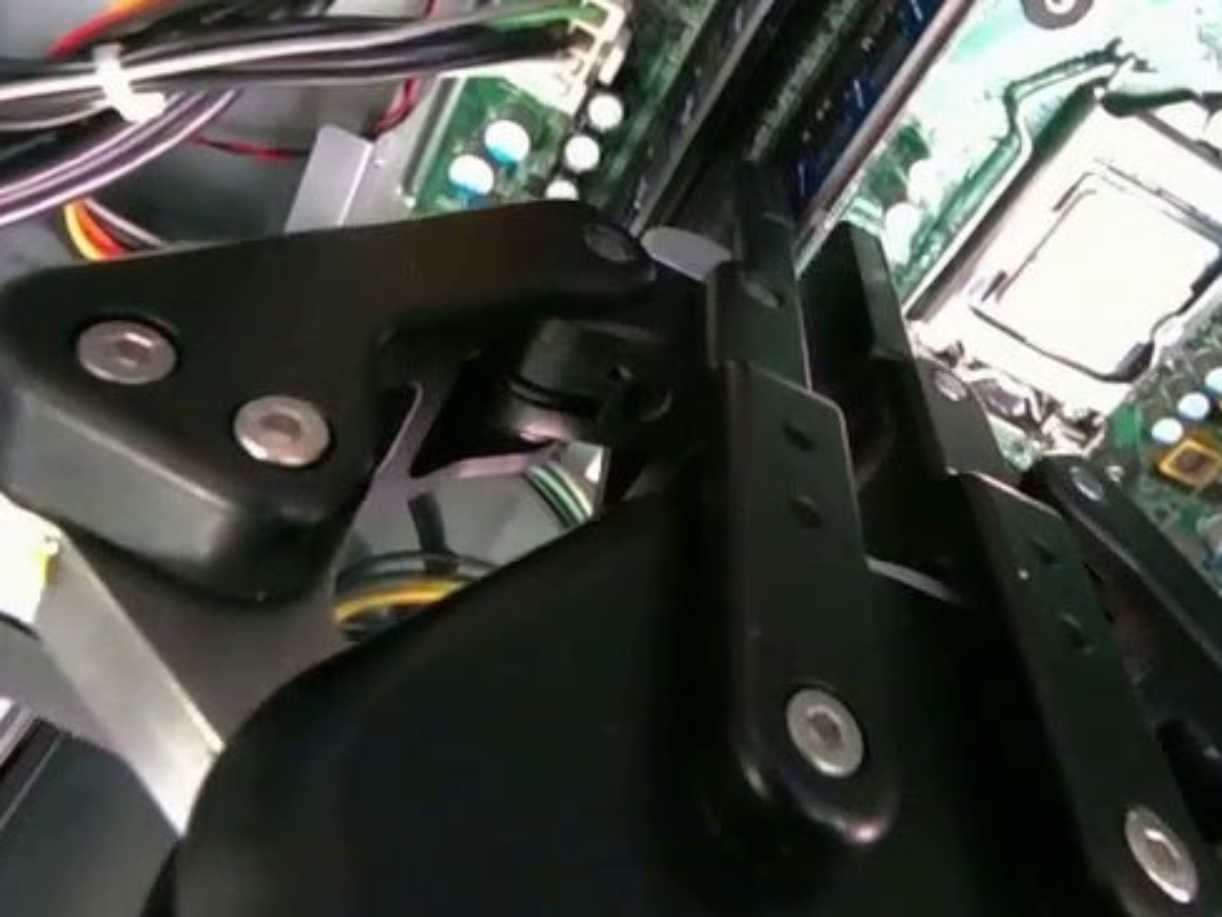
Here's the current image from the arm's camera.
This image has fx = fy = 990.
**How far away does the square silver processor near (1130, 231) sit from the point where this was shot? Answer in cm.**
17.9 cm.

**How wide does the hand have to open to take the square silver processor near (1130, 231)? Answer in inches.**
2.2 in.

